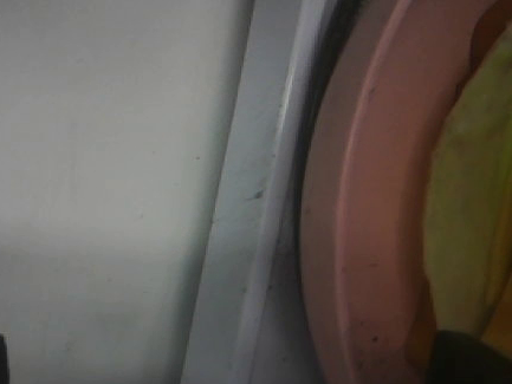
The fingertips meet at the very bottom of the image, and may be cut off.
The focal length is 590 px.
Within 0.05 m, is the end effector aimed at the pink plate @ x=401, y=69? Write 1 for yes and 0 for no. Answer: 0
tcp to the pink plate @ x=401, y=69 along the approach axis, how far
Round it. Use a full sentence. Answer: The approach-axis offset between the TCP and the pink plate @ x=401, y=69 is 10 cm.
